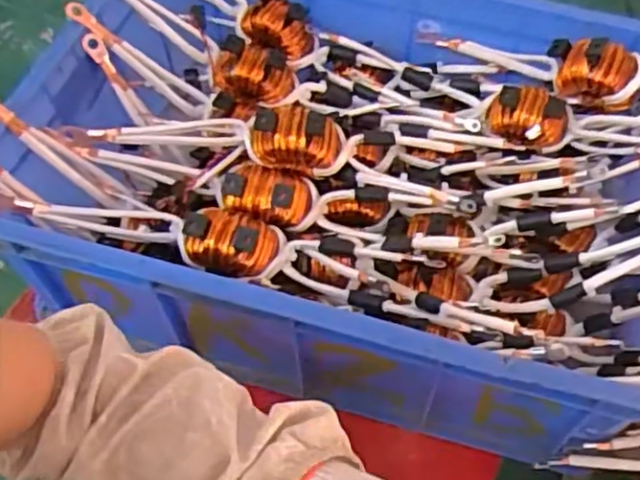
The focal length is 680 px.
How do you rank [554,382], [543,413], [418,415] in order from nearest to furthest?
[554,382] < [543,413] < [418,415]

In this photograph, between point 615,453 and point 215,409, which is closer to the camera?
point 215,409

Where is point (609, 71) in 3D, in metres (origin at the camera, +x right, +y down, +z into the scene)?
(0.283, -0.165, 0.647)

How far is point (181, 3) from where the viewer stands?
2.638ft

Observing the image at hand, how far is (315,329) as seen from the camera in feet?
1.712

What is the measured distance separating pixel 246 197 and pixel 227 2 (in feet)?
0.862

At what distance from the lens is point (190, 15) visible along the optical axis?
77.6 cm

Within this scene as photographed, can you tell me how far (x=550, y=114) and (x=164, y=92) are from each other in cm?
39.9

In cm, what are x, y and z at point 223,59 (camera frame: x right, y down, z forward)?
(-10.0, -18.8, 72.9)

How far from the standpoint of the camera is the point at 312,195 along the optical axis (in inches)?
26.27

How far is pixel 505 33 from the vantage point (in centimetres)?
72.8

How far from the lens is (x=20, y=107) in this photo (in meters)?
0.648

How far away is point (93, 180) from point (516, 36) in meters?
0.459

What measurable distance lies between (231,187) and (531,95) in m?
0.305

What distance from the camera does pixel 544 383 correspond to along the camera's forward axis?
0.475 m

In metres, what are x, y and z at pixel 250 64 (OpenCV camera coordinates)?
(-0.071, -0.182, 0.722)

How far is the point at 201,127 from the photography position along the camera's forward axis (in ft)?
2.133

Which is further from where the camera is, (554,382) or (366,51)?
(366,51)

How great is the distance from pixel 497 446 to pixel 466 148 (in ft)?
0.971

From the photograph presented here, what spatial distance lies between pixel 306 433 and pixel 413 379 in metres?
0.233

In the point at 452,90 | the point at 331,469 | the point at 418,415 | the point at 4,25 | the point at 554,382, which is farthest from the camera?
the point at 4,25

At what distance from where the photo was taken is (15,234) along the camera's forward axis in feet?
1.810

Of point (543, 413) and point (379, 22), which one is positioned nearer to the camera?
point (543, 413)
